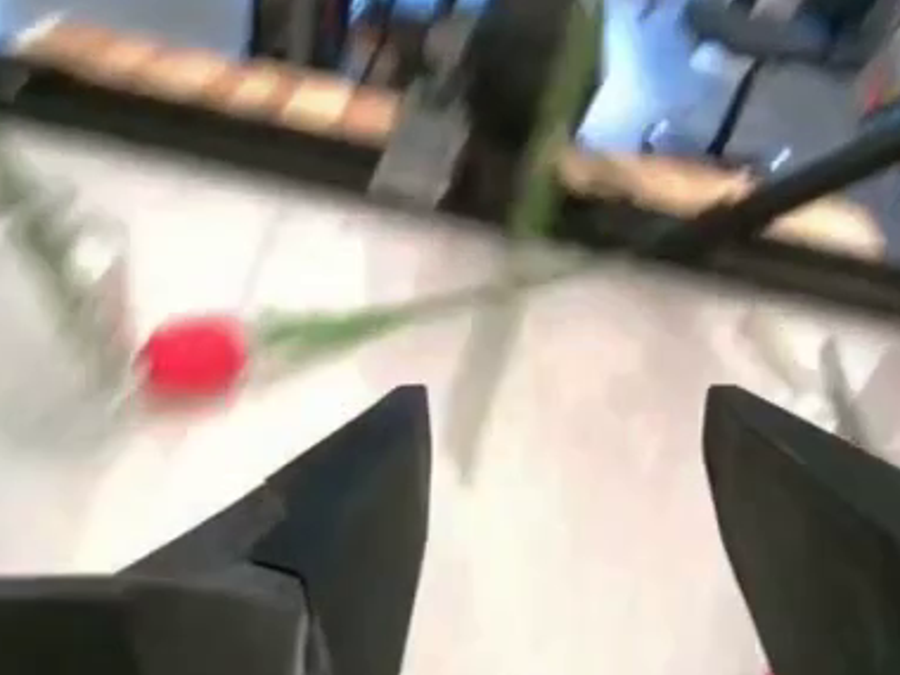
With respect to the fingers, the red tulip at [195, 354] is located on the left.
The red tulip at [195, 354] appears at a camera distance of 14 in.
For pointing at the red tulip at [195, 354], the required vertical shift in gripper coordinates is down.
